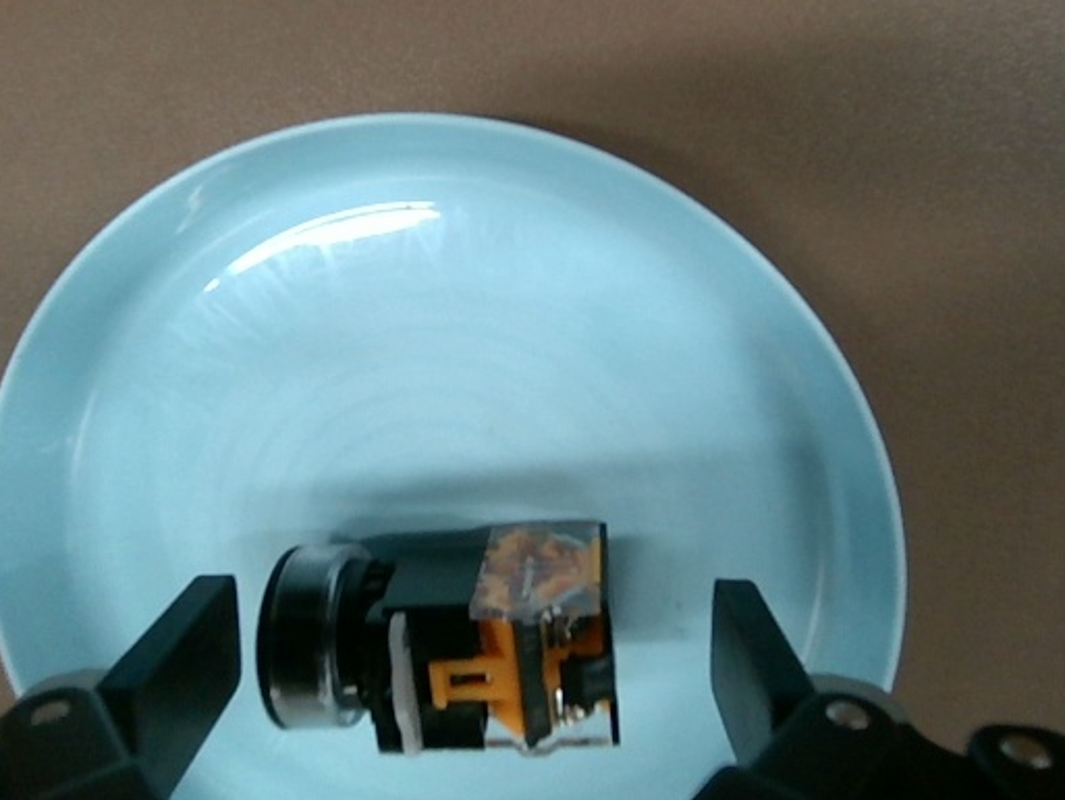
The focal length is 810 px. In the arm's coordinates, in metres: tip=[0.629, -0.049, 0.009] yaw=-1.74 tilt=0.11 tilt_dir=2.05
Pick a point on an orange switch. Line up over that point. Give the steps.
Orange switch: pixel (457, 643)
Spot straight below the gripper: (475, 623)
Offset right in the image ≈ 0.001 m
Offset up in the image ≈ 0.008 m (measured parallel to the ground, though from here the point appears below the landing spot)
Image right, in the arm's axes = (cos(yaw), sin(yaw)) = (cos(-1.74), sin(-1.74)) = (-0.168, -0.986)
Image up, in the arm's axes = (-sin(yaw), cos(yaw)) = (0.986, -0.168)
Move = offset right × image right + offset up × image up = 0.001 × (-0.168, -0.986) + 0.008 × (0.986, -0.168) = (0.008, -0.002) m
Target = tip + move = (0.629, -0.049) + (0.008, -0.002) = (0.637, -0.051) m
Distance to move = √(0.008² + (-0.002)²) = 0.008 m
Lined up before moving (within 0.02 m)? 0.008 < 0.02, so yes
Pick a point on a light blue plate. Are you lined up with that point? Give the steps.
Light blue plate: pixel (478, 331)
Spot straight below the gripper: (475, 623)
Offset right in the image ≈ 0.001 m
Offset up in the image ≈ 0.059 m
Image right, in the arm's axes = (cos(yaw), sin(yaw)) = (cos(-1.74), sin(-1.74)) = (-0.168, -0.986)
Image up, in the arm's axes = (-sin(yaw), cos(yaw)) = (0.986, -0.168)
Move = offset right × image right + offset up × image up = 0.001 × (-0.168, -0.986) + 0.059 × (0.986, -0.168) = (0.058, -0.011) m
Target = tip + move = (0.629, -0.049) + (0.058, -0.011) = (0.687, -0.060) m
Distance to move = √(0.058² + (-0.011)²) = 0.059 m
Lined up (within 0.02 m)? 0.059 ≥ 0.02, so no
